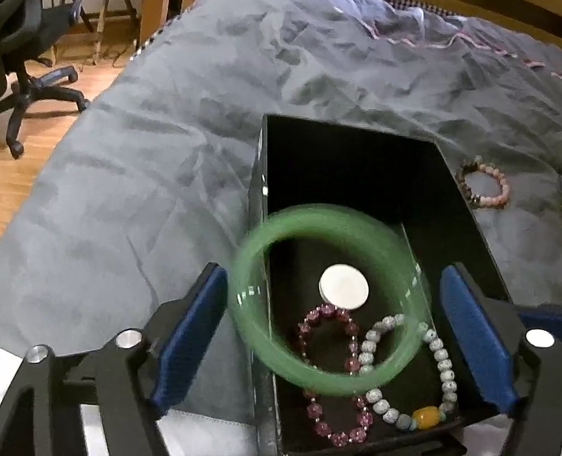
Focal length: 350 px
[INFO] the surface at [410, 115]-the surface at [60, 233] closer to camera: The surface at [60, 233]
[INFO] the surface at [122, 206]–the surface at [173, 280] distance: 0.051 m
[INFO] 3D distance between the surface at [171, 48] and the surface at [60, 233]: 0.198 m
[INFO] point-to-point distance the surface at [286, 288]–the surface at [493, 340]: 0.139 m
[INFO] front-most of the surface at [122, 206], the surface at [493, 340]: The surface at [493, 340]
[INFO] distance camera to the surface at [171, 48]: 0.271 m
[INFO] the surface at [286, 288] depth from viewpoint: 0.201 m
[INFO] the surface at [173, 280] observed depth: 0.165 m
